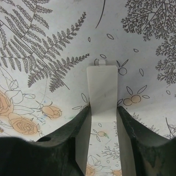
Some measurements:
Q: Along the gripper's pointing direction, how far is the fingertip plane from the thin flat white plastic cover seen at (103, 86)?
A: About 7 mm
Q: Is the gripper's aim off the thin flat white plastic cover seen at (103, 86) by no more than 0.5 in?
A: No
